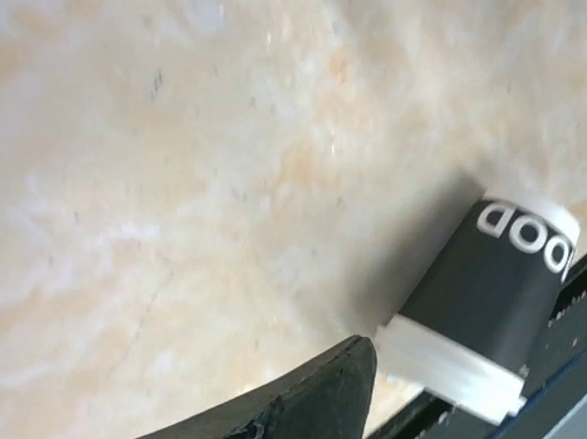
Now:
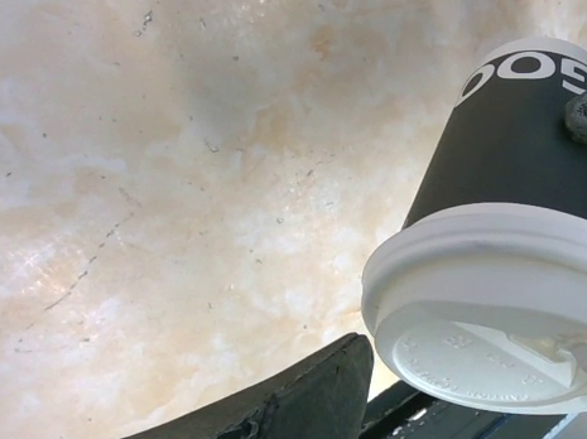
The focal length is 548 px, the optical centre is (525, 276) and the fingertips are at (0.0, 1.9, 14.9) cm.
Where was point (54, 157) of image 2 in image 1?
[90, 236]
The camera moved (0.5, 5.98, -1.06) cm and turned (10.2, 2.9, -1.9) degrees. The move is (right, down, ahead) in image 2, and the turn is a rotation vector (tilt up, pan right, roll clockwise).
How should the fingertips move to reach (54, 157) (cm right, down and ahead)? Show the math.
In image 1: (90, 236)
Lens distortion: small
Corrected for the turn = (90, 236) rotated by (-10.2, -2.9, 1.9) degrees = (43, 319)
Shift in y = 319 - 157 = 162 px
Pixels from centre = 319 - 276 = 43 px
Depth = (focal length * move down - pixels from centre * move ahead) / shift = (548 * 5.98 - 43 * (-1.06)) / 162 = (3277.04 - (-45.58)) / 162 = 3322.62 / 162 = 20.5 cm
Right of the camera ~ -17.9 cm
Down from the camera ~ -4.6 cm
Offset = (right, down, depth) - fingertips = (-17.9, -4.6, 20.5) - (0.0, 1.9, 14.9) = (-17.9, -6.5, 5.6) cm
Between the fingers? no
